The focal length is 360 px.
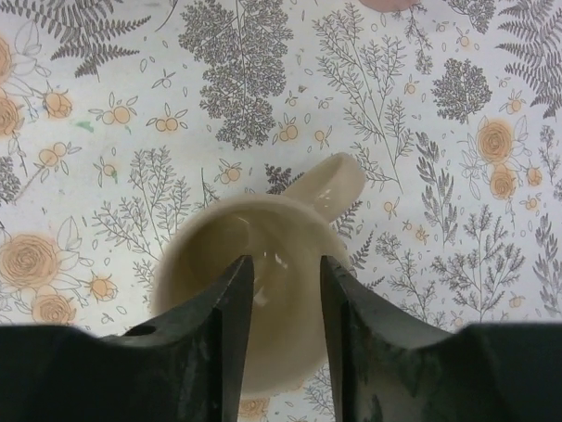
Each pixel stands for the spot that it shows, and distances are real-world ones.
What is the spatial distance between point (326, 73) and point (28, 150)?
0.24 m

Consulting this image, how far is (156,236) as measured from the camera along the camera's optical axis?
285 millimetres

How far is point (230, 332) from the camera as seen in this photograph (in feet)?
0.32

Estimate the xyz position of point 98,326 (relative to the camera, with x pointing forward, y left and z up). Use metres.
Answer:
(0.279, 0.140, -0.089)

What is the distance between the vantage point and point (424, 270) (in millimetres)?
333

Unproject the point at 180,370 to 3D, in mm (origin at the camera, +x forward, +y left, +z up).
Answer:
(56, 16, -25)

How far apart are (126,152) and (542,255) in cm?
40.3

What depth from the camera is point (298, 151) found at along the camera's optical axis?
1.004ft

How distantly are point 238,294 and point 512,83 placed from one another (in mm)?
364

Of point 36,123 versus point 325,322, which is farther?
point 36,123

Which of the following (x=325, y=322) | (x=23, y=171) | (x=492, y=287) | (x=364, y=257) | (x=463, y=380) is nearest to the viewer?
(x=463, y=380)

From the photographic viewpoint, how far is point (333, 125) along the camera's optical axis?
31.1 centimetres

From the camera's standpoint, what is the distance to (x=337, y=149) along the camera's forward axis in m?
0.31

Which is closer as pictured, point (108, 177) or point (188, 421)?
point (188, 421)

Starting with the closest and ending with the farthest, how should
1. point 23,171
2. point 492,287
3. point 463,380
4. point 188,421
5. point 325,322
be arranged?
point 463,380 < point 188,421 < point 325,322 < point 23,171 < point 492,287

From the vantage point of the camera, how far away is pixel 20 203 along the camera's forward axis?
0.27 metres

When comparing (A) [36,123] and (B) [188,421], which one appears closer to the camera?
(B) [188,421]

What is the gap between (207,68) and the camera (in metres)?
0.29

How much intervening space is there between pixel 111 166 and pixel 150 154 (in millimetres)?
30

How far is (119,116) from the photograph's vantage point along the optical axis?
0.28m

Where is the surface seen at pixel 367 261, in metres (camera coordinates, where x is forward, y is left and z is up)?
(0.322, -0.077, -0.045)

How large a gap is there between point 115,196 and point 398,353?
0.27 meters

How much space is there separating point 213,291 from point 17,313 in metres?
0.25
